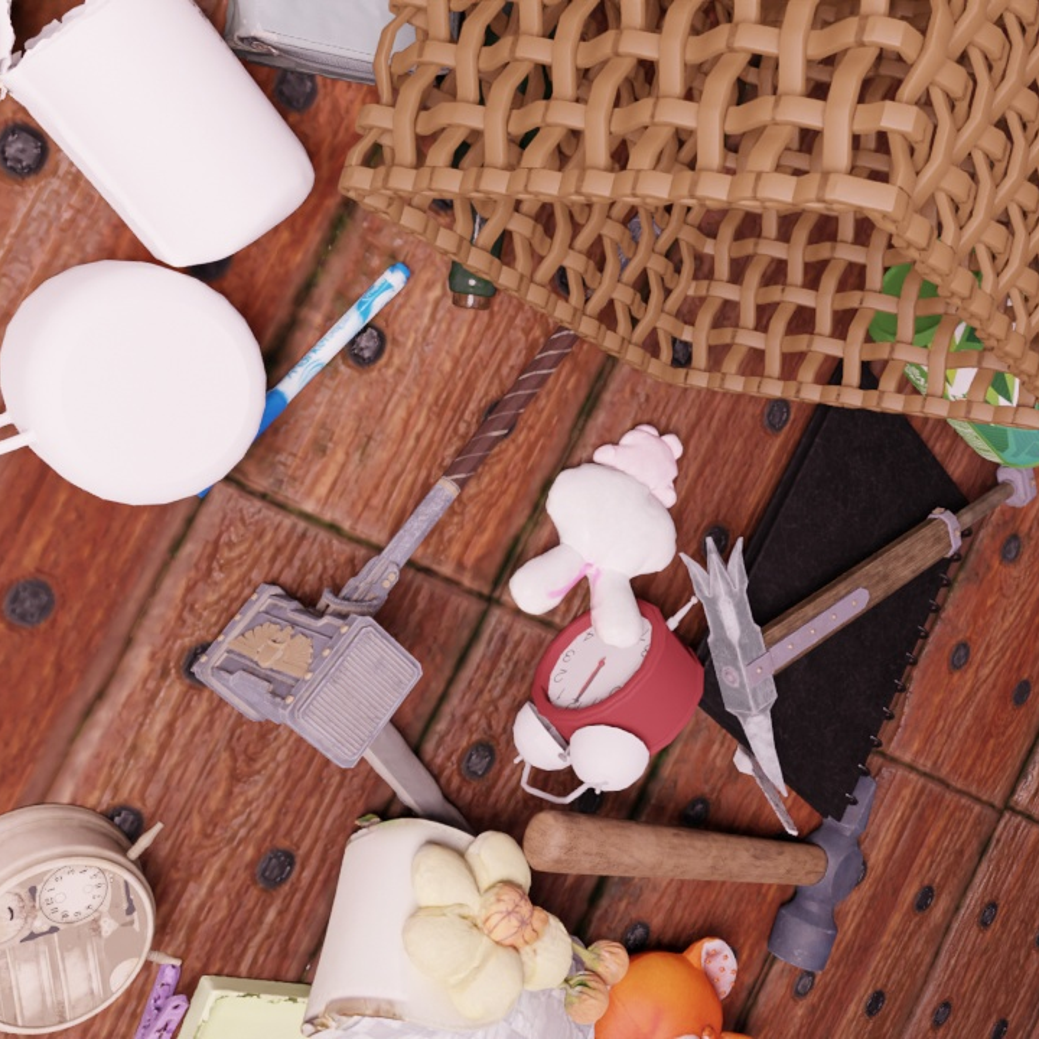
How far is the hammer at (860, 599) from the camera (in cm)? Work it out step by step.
Opposite edges: (1021, 468), (738, 770)
True size across the line of sight: about 24.5 cm
Size in the image = sqrt((1021 - 738)^2 + (770 - 468)^2) = 414 px
Focal length: about 1320 px
Distance from the camera = focal length * true size / size in the image = 1320 * 24.5 / 414 = 78.1 cm
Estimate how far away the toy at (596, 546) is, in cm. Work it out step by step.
Opposite edges: (675, 436), (596, 635)
True size across the line of sight: about 11.2 cm
Size in the image = sqrt((675 - 596)^2 + (635 - 436)^2) = 214 px
Distance from the camera = focal length * true size / size in the image = 1320 * 11.2 / 214 = 69.1 cm
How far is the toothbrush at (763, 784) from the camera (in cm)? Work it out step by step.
Opposite edges: (735, 749), (798, 832)
True size across the line of sight: about 5.7 cm
Size in the image = sqrt((798 - 735)^2 + (832 - 749)^2) = 104 px
Distance from the camera = focal length * true size / size in the image = 1320 * 5.7 / 104 = 72.3 cm
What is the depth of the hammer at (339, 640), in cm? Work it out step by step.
Opposite edges: (576, 334), (227, 704)
True size across the line of sight: about 24.2 cm
Size in the image = sqrt((576 - 227)^2 + (704 - 334)^2) = 509 px
Distance from the camera = focal length * true size / size in the image = 1320 * 24.2 / 509 = 62.8 cm
